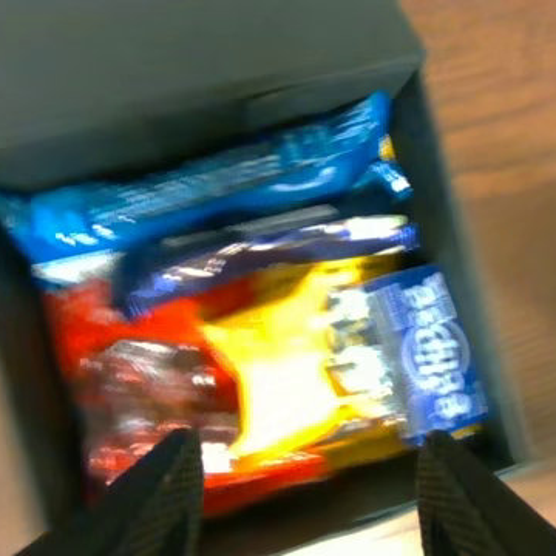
To reach the eclipse box at (84, 90), which vertical direction in the picture must the blue wrapper at (349, 238) travel?
Answer:
up
In the picture, does the blue wrapper at (349, 238) sit to the left or to the right of the jaws of the gripper?
Answer:
right
Is the end effector offset to the left relative to the eclipse box at (84, 90)? Write 1 for yes and 0 for no.
Answer:
0
right or left: where does the eclipse box at (84, 90) have to go to get to the blue packet at (294, 169)?
Answer:
right
